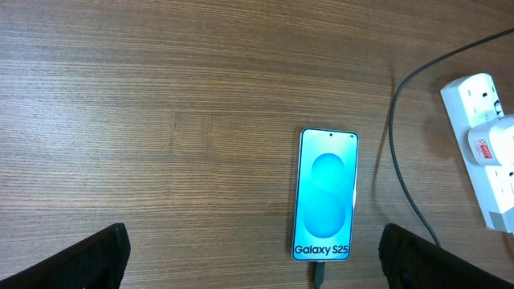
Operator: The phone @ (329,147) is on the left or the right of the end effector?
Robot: Right.
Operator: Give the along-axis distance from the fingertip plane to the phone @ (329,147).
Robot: Around 19.0 cm.
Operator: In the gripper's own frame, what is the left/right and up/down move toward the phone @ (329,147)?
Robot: 8.1 cm right, 5.8 cm down.
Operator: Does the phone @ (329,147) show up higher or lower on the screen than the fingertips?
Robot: Higher.
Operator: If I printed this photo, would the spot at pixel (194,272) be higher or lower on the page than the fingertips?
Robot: Lower.
